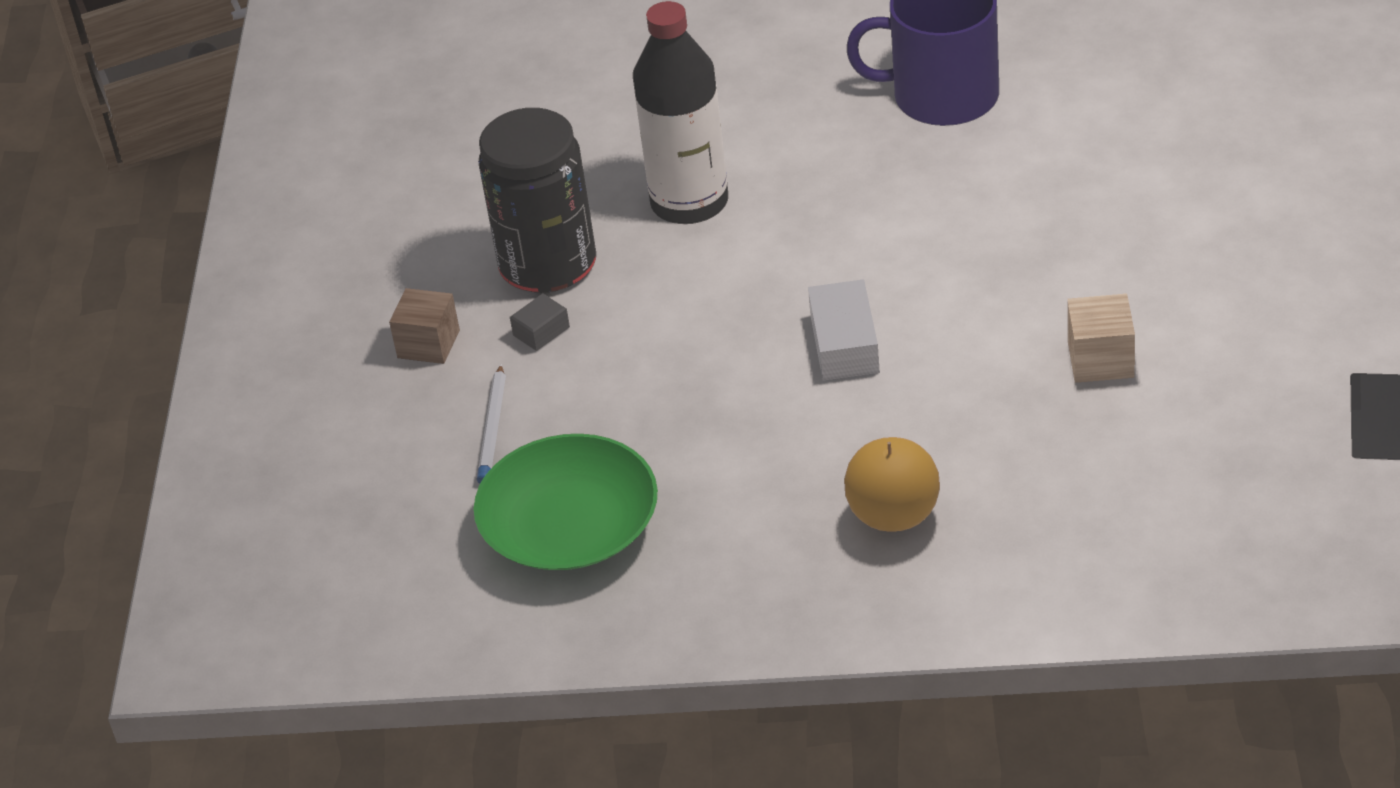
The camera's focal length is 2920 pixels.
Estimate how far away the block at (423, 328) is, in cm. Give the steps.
Physical size ≈ 5.2 cm
Endpoints: (420, 360), (428, 291)
Size in pixels = √((428 - 420)² + (360 - 291)²) = 69 px
Depth = focal length × physical size / size in pixels = 2920 × 5.2 / 69 = 220.1 cm
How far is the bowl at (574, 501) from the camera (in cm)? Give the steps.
Physical size ≈ 13.0 cm
Endpoints: (474, 501), (656, 501)
Size in pixels = 656 - 474 = 182 px
Depth = focal length × physical size / size in pixels = 2920 × 13.0 / 182 = 208.6 cm
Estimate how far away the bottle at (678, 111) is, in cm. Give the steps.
Physical size ≈ 6.1 cm
Endpoints: (638, 117), (718, 107)
Size in pixels = √((718 - 638)² + (117 - 107)²) = 81 px
Depth = focal length × physical size / size in pixels = 2920 × 6.1 / 81 = 219.9 cm
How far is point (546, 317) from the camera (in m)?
2.21
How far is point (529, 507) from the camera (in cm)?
209.6
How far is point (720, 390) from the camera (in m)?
2.17
